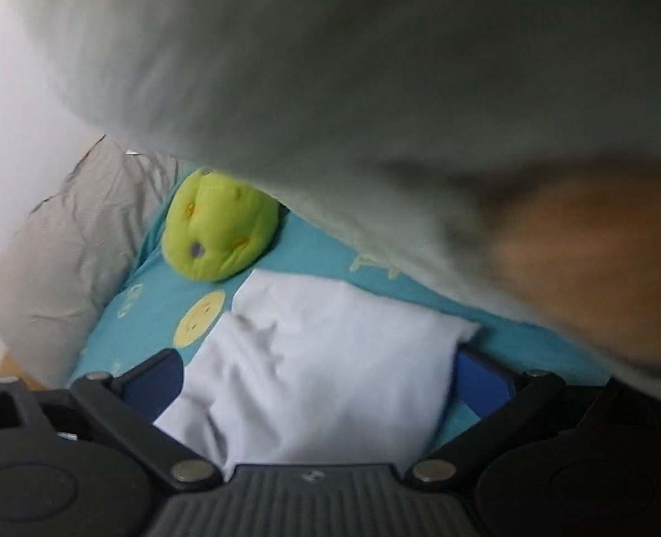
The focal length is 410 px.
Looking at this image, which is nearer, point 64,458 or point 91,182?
point 64,458

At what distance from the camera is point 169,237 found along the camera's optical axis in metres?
0.424

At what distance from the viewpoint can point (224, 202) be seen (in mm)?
400

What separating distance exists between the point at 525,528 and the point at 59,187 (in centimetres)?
115.8

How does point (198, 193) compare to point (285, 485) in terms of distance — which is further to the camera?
point (198, 193)

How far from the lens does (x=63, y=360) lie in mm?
769

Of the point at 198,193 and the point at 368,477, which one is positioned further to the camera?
the point at 198,193

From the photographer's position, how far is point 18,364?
770mm

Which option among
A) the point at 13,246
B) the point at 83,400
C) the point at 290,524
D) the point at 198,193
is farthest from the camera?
the point at 13,246

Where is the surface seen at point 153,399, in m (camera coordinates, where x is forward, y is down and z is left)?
(0.107, 0.038, 0.051)

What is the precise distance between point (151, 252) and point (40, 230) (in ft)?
0.978

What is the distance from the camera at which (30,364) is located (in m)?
0.757

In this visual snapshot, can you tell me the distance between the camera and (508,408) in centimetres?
7.6

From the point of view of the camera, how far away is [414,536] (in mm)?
45

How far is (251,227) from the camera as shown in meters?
0.408

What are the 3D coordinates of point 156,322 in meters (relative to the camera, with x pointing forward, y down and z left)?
(0.495, 0.071, 0.223)

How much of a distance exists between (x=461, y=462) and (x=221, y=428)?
0.587 ft

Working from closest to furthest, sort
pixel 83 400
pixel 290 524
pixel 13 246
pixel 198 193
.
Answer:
pixel 290 524
pixel 83 400
pixel 198 193
pixel 13 246

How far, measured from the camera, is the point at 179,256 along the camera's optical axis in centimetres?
42.3

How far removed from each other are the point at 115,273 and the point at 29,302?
234 millimetres

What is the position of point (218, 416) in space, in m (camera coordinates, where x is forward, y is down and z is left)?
(0.219, 0.085, 0.063)

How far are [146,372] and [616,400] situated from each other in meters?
0.120

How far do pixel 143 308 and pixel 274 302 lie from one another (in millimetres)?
401
